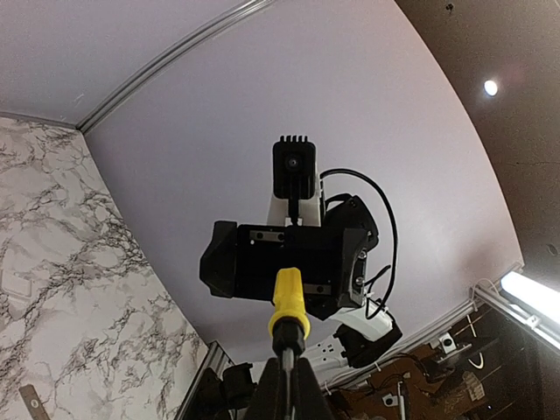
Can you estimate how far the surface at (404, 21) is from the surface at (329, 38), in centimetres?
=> 23.5 centimetres
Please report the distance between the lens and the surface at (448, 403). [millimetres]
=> 2179 millimetres
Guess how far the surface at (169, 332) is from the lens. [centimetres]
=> 61.9 centimetres
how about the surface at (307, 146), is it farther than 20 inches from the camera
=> no
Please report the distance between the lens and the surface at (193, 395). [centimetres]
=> 54.9 centimetres
